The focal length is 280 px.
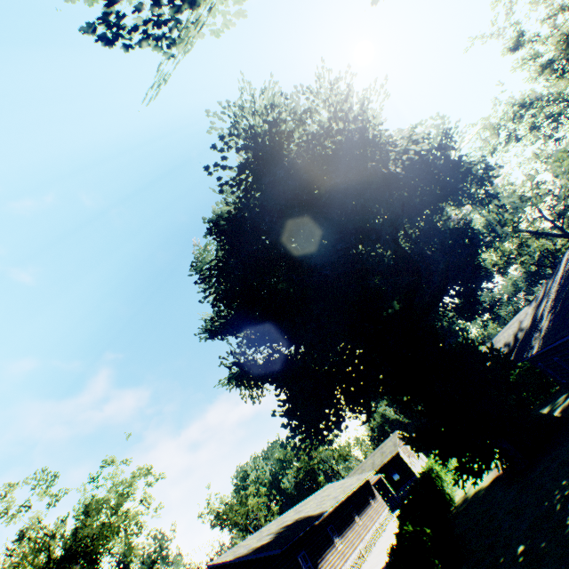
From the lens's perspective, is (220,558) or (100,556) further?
(100,556)

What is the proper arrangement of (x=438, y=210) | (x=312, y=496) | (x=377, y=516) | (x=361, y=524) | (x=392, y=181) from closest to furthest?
(x=438, y=210) → (x=392, y=181) → (x=361, y=524) → (x=377, y=516) → (x=312, y=496)

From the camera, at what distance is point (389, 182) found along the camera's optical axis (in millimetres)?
20234

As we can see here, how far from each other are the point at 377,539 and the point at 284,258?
1156 inches

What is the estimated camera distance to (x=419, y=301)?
2177 centimetres

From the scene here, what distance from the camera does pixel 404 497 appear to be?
39562 mm

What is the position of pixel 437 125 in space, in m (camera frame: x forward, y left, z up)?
(20.48, -11.04, 11.43)

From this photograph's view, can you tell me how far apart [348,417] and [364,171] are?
20.2m

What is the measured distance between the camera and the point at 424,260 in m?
24.0

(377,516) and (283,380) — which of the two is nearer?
(283,380)

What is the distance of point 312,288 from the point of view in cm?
2208

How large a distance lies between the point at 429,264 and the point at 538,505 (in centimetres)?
1790

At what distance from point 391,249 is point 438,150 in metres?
8.90

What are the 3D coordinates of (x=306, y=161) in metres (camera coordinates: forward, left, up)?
(15.55, -1.19, 6.73)

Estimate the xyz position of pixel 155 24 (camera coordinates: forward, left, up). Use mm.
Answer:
(7266, 3304, 6641)

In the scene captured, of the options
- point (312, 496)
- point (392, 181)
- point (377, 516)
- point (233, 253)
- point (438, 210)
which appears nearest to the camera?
point (438, 210)

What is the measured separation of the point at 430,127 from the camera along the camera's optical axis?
2055 cm

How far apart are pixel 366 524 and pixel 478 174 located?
33020 millimetres

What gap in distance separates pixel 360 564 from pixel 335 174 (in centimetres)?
3068

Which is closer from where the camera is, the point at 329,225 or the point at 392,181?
the point at 329,225

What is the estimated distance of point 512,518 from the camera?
11469 mm

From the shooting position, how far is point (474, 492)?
59.0 ft

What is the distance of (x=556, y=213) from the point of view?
35.6 metres
